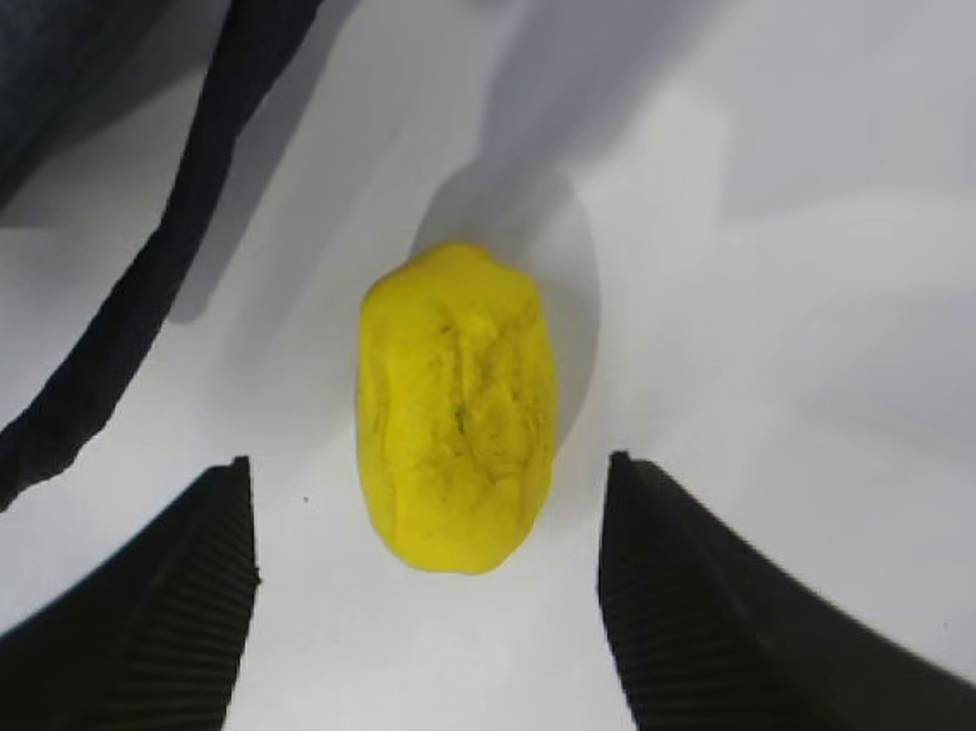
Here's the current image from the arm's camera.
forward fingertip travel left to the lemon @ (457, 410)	5.0 centimetres
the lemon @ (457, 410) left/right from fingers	right: 0.8 centimetres
